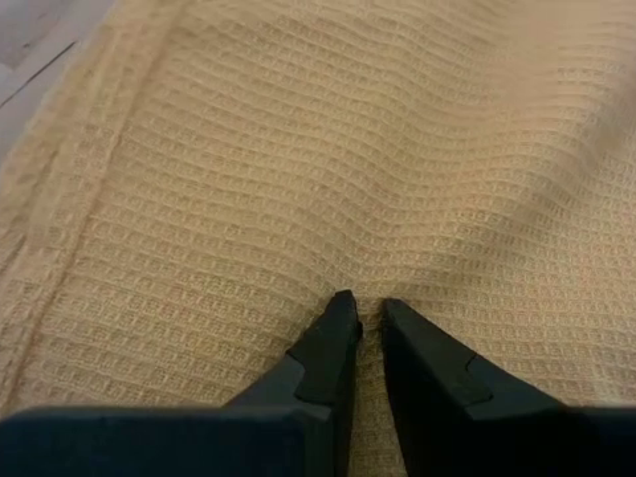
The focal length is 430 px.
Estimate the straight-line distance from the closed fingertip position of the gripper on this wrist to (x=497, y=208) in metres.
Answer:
0.04

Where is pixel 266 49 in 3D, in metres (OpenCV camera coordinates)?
(-0.013, -0.050, 0.113)

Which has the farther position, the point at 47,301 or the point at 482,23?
the point at 482,23

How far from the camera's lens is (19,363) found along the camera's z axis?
0.289ft

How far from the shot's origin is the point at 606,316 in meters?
0.11

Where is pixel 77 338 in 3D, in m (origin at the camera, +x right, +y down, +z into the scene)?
(-0.051, 0.021, 0.091)

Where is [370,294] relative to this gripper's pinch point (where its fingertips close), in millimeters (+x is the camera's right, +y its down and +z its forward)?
(0, -6, -3)

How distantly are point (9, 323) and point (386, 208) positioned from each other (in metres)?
0.09

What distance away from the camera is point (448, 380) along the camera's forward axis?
0.210ft

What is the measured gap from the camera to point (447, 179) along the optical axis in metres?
0.12

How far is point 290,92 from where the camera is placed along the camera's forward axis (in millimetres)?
113

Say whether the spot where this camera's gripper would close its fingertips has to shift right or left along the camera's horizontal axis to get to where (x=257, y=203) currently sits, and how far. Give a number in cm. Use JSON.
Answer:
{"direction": "left", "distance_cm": 2.7}

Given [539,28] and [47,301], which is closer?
[47,301]

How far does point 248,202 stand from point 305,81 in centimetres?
3.7

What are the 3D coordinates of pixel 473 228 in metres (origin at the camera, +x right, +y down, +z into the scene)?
(0.040, -0.003, 0.110)

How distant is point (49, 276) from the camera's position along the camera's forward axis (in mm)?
92

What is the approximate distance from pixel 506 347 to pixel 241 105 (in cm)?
9.2

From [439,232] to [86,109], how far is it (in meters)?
0.09

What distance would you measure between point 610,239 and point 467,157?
0.05 metres

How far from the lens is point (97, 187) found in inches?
3.87

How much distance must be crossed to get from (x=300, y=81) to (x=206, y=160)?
0.03m

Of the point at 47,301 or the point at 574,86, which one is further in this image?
the point at 574,86

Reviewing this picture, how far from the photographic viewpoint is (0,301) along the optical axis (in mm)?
89

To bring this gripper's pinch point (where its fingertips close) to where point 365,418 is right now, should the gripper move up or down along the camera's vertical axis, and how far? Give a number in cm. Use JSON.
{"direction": "down", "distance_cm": 2.2}

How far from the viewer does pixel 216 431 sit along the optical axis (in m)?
0.04
